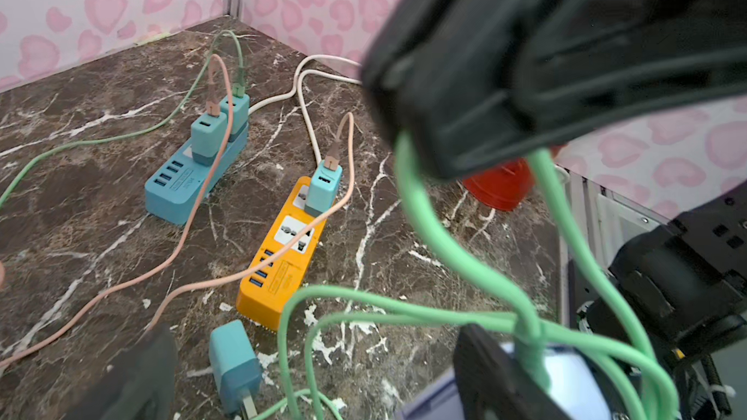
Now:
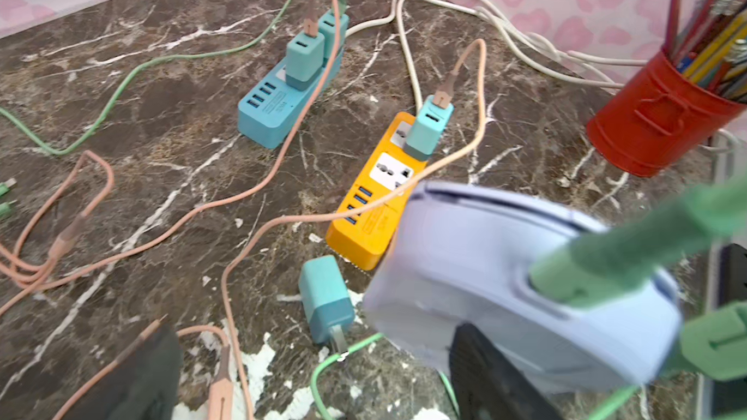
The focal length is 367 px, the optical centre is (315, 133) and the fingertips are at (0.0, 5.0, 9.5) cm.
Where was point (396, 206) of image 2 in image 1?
[299, 264]
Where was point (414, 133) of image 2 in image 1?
[311, 194]
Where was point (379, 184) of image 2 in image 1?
[283, 245]
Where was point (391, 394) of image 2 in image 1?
out of view
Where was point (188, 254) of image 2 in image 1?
[90, 345]
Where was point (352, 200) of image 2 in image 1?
[257, 263]
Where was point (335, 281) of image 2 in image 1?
[242, 344]
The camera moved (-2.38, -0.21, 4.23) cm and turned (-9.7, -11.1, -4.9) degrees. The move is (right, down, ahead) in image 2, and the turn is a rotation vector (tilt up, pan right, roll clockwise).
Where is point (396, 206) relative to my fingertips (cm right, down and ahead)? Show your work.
Match in image 1: (299, 264)
Lens distortion: small
Without the rotation = (299, 264) rotated by (9.7, 11.1, 4.9) degrees = (362, 199)
Parallax in x = 362 − 396 = -34 px
Pixels from centre = 362 − 315 = 47 px
Depth = (focal length × move right − pixels from centre × move ahead) / parallax = (367 × (-2.38) − 47 × 4.23) / (-34) = (-873.46 − 198.81) / (-34) = -1072.27 / (-34) = 31.5 cm
Right of the camera ≈ 6.9 cm
Down from the camera ≈ 5.8 cm
Offset = (right, down, depth) − fingertips = (6.9, 5.8, 31.5) − (0.0, 5.0, 9.5) = (6.9, 0.8, 22.0) cm
Between the fingers? no
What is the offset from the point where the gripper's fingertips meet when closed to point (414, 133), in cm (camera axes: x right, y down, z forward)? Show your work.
Match in image 1: (311, 194)
Lens distortion: small
Without the rotation = (311, 194) rotated by (9.7, 11.1, 4.9) degrees = (380, 134)
Parallax in x = 380 − 414 = -34 px
Pixels from centre = 380 − 315 = 65 px
Depth = (focal length × move right − pixels from centre × move ahead) / parallax = (367 × (-2.38) − 65 × 4.23) / (-34) = (-873.46 − 274.95) / (-34) = -1148.41 / (-34) = 33.8 cm
Right of the camera = (x − centre x) × depth / focal length = (414 − 315) × 33.8 / 367 = 9.1 cm
Down from the camera = (y − centre y) × depth / focal length = (133 − 133) × 33.8 / 367 = 0.0 cm
Offset = (right, down, depth) − fingertips = (9.1, 0.0, 33.8) − (0.0, 5.0, 9.5) = (9.1, -5.0, 24.3) cm
Between the fingers? no
